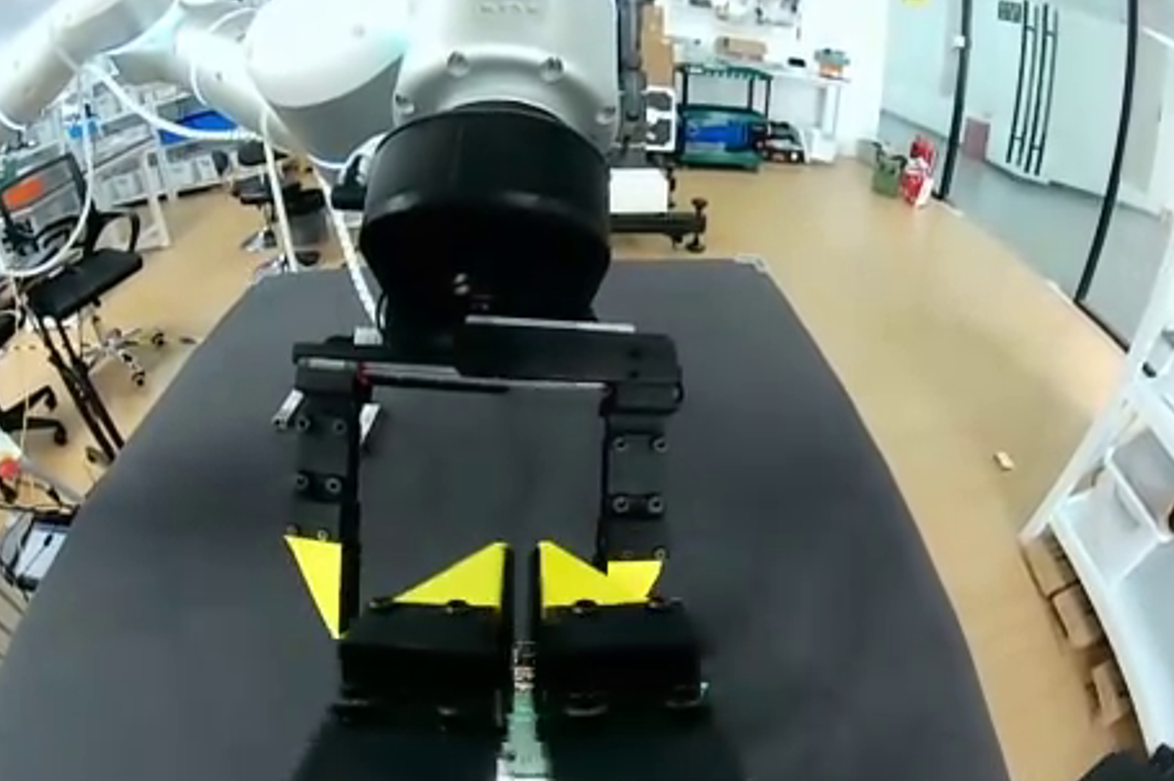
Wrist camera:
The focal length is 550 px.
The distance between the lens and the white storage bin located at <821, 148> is 362.5 centimeters.
